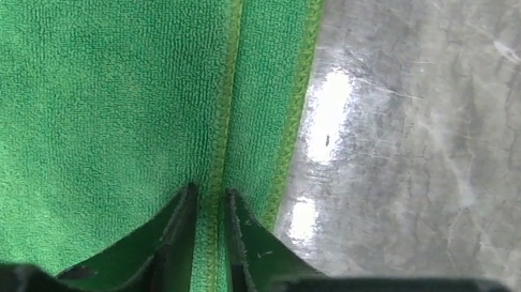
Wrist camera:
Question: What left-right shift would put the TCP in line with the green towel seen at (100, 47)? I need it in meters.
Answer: Close to 0.035 meters to the left.

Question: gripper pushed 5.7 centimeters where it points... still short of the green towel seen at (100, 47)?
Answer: No.

